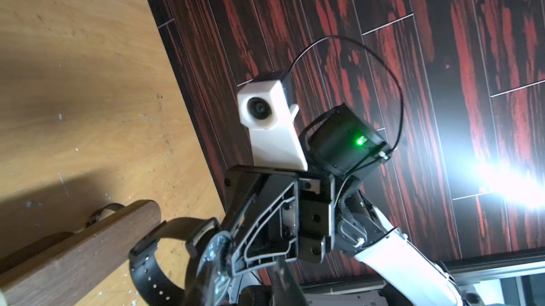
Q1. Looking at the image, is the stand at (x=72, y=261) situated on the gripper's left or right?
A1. Left, judging by the image.

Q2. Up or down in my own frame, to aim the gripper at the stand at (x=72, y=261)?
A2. The gripper should go down.

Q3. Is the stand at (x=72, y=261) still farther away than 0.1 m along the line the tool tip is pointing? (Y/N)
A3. N

